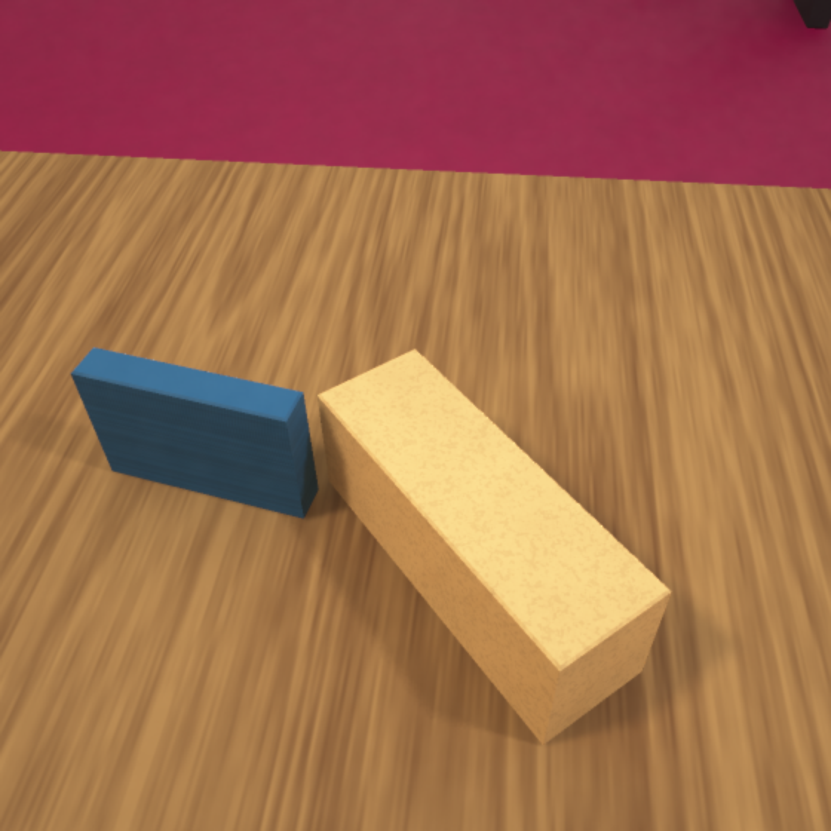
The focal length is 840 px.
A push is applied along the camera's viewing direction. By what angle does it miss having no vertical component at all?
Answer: 46 deg
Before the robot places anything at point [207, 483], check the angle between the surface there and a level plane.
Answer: 90 deg
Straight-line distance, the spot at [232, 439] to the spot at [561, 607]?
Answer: 5 in
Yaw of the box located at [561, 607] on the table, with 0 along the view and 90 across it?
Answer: 34 deg
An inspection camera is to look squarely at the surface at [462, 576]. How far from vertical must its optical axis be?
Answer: 90 deg
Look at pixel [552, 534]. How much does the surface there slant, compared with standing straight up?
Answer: 90 deg
